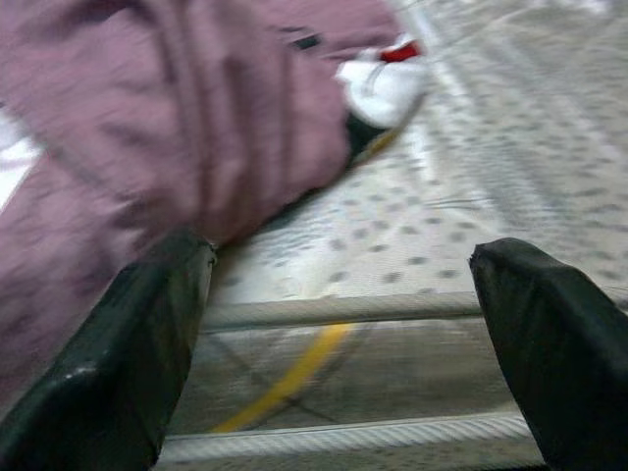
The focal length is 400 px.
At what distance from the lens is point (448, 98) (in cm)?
32.6

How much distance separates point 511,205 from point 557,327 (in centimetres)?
19.1

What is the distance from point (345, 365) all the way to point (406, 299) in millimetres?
43

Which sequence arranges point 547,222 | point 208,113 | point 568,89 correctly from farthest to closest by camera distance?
point 568,89 > point 547,222 > point 208,113

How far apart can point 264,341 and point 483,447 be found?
0.142 m

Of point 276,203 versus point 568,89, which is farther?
point 568,89

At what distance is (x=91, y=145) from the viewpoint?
14.1 centimetres

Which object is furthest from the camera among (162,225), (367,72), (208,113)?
(367,72)

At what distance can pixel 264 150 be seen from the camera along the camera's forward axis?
0.677 ft

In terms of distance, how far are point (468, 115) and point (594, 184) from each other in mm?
101

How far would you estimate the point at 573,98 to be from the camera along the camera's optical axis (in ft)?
1.071

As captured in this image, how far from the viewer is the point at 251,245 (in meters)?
0.216

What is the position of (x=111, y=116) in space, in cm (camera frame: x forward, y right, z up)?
(14.5, -7.4, 4.2)

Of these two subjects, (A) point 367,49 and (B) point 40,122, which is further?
(A) point 367,49

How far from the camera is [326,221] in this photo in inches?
9.04

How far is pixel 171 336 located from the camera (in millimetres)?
75

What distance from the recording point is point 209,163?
0.165 meters

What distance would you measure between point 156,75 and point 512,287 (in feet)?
0.477

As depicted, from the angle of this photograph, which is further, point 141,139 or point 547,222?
point 547,222

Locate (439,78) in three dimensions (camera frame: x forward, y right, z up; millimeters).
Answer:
(348, 109, 134)

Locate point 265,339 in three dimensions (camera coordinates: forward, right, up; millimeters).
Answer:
(186, -23, -50)

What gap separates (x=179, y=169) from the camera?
0.484ft

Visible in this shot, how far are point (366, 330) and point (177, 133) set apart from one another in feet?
0.394
